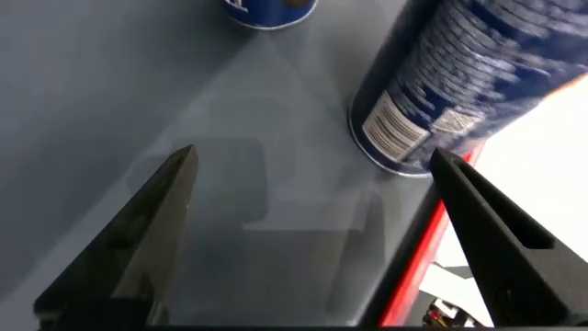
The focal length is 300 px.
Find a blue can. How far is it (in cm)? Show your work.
Position in the image: (262, 14)
Opposite edges: (229, 15), (308, 15)
Span in pixels = 308 - 229 = 79 px
Real span ~ 4.9 cm
Distance = focal length * real span / span in pixels = 300 * 4.9 / 79 = 18.6 cm
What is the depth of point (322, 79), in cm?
17.8
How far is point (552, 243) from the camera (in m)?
0.080
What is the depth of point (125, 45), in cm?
18.3
